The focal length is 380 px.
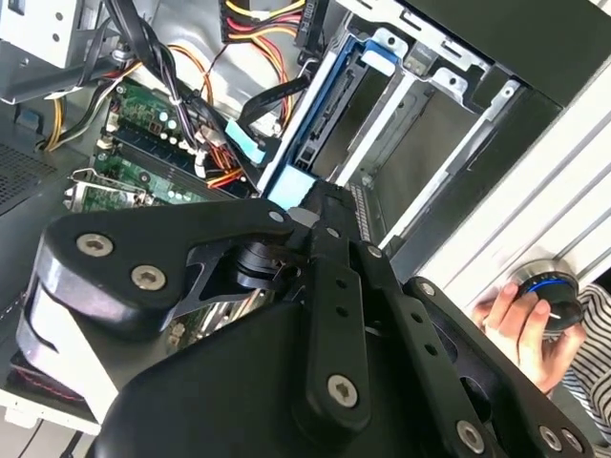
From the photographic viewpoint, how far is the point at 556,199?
38.2 centimetres

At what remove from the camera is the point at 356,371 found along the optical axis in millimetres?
68

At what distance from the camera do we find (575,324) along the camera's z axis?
1.313 feet

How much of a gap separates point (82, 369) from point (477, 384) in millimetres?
92

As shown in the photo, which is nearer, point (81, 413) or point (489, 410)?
point (489, 410)

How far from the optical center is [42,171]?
0.332 m

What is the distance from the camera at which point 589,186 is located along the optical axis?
0.372 m

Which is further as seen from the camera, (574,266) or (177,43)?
(574,266)

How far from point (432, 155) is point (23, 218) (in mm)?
326

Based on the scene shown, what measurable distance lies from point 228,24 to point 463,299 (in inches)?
15.58

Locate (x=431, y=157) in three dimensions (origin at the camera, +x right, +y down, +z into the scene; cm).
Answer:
(8.9, -4.9, 26.4)

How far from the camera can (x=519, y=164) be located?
1.200 ft

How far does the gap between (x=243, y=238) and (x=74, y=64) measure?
0.238 metres

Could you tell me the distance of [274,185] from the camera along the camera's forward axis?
221mm

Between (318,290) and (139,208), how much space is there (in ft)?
0.147

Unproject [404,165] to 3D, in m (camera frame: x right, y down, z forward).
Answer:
(0.083, -0.051, 0.312)

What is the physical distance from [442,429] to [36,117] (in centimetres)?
43.1

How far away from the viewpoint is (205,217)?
3.77 inches

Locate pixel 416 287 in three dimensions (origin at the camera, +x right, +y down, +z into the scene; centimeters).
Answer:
(3.5, 1.9, 11.6)

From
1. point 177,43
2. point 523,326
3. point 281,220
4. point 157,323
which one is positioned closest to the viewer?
point 157,323

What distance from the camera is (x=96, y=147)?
366 millimetres

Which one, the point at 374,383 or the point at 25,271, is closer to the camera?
the point at 374,383

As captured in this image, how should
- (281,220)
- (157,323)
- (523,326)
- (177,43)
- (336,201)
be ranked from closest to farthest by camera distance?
(157,323) → (281,220) → (336,201) → (177,43) → (523,326)
